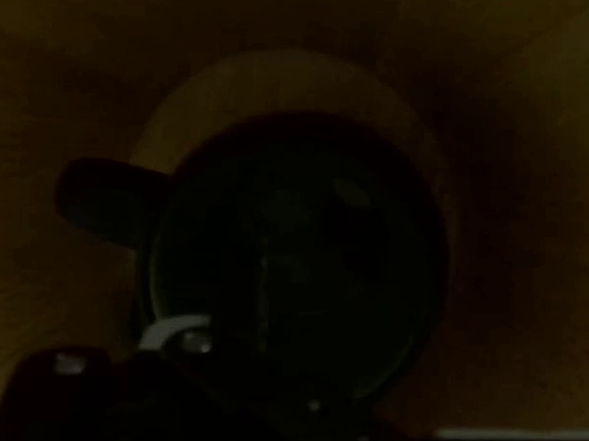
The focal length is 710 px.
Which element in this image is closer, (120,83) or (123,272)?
(120,83)

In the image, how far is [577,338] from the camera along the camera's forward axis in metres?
0.221

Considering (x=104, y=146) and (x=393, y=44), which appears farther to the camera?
(x=104, y=146)

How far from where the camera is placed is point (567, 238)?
223 mm

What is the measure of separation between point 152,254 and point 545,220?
5.08 inches

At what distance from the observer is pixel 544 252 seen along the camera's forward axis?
9.36 inches

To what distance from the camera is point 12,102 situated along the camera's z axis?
0.866 feet

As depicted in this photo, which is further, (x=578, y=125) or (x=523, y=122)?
(x=523, y=122)

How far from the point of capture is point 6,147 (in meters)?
0.274

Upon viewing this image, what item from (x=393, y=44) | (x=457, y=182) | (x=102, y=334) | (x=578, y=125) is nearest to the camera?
(x=578, y=125)

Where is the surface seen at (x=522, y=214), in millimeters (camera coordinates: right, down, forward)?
(81, -2, 246)

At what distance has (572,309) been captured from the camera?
0.738 feet

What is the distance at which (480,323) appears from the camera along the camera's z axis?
0.882 feet

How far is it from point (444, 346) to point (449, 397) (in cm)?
2.1

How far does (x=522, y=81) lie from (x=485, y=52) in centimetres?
1.5

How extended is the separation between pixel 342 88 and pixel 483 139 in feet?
0.225

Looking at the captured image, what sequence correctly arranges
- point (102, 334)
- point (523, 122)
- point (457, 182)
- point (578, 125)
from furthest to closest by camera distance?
point (102, 334), point (457, 182), point (523, 122), point (578, 125)

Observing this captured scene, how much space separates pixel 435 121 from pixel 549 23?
0.104m

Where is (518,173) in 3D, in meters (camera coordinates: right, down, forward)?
(0.076, -0.016, 0.237)

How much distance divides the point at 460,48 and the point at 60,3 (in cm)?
13.4

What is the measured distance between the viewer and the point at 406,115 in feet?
0.938

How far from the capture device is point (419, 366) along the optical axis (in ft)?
0.942

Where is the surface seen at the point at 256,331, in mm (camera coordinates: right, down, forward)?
(-7, 21, 134)
